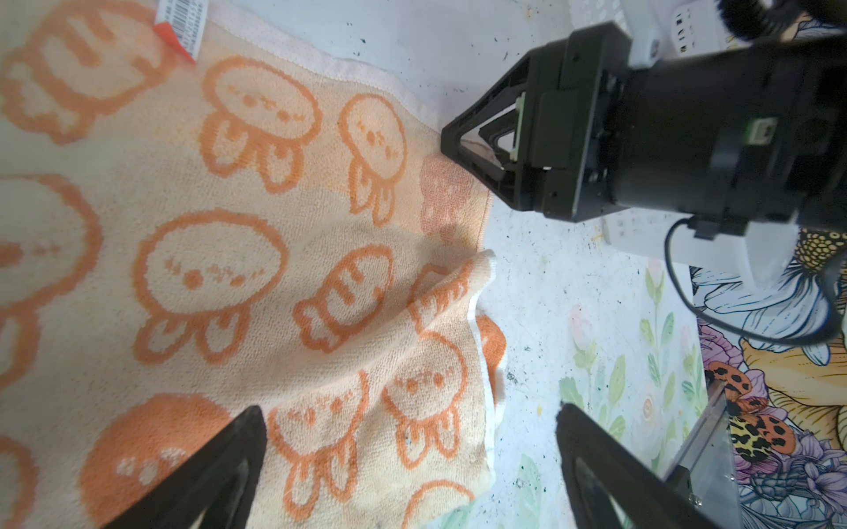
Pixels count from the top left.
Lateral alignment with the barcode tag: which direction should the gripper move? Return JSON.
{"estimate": "left"}
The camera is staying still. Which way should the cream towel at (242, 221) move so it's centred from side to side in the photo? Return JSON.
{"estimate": "right"}
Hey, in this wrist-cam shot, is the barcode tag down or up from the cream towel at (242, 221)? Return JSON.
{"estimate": "up"}
